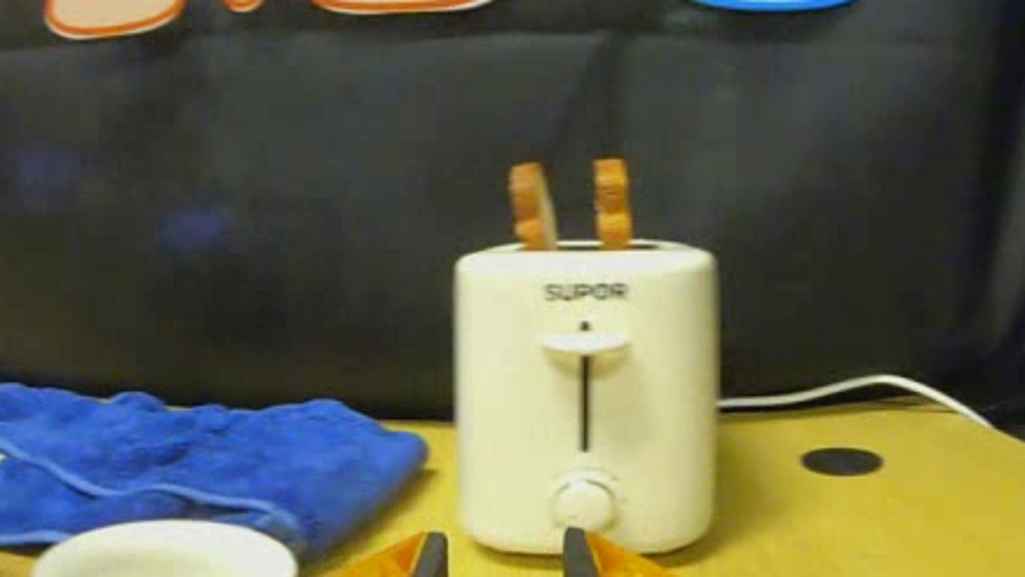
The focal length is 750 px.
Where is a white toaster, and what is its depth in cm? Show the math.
Pixel: (578, 317)
Endpoints: (456, 396), (716, 396)
Apparent span = 716 - 456 = 260 px
Physical span ≈ 12.7 cm
Distance from the camera = focal length × physical span / apparent span = 750 × 12.7 / 260 = 36.6 cm
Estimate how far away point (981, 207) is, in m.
0.550
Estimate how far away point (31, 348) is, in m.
0.591
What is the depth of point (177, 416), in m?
0.453
